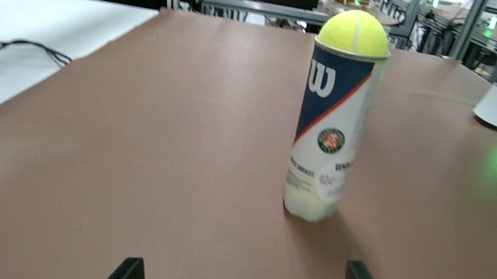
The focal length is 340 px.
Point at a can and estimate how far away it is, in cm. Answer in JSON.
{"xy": [344, 79], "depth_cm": 32.8}
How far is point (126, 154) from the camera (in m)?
0.489
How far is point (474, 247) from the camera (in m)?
0.433
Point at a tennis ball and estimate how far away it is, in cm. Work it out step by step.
Position in the image: (351, 31)
Edges: (325, 24), (387, 39)
Size in pixels = sqrt((387 - 325)**2 + (39 - 24)**2) = 64 px
Actual size ~ 6.0 cm
Depth = focal length * actual size / size in pixels = 340 * 6.0 / 64 = 31.9 cm
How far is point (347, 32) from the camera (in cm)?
31.5
